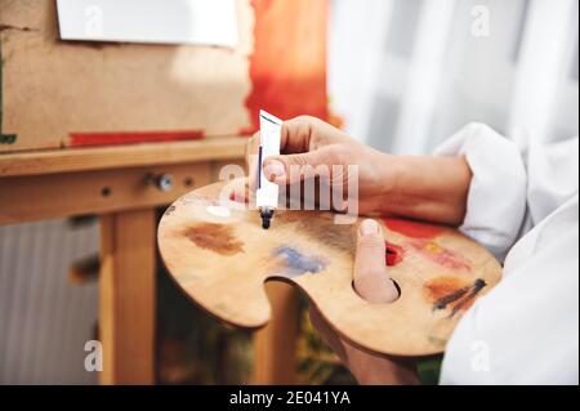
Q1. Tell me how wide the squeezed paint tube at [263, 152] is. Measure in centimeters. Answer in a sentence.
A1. The physical width of the squeezed paint tube at [263, 152] comes out to 2.2 centimetres.

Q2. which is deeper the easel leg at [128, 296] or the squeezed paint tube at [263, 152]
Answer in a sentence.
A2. Of the easel leg at [128, 296] and the squeezed paint tube at [263, 152], the more distant from the viewpoint is the easel leg.

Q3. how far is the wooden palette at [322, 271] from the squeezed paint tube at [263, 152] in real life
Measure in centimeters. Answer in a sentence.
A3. The straight-line distance between the squeezed paint tube at [263, 152] and the wooden palette at [322, 271] is 12.7 centimetres.

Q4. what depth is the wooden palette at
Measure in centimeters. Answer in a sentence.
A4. Seen from the camera, the wooden palette lies at a depth of 72.4 centimetres.

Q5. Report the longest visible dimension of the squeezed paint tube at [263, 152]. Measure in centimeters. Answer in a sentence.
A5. Lengthwise, the squeezed paint tube at [263, 152] comes in at around 10.5 centimetres.

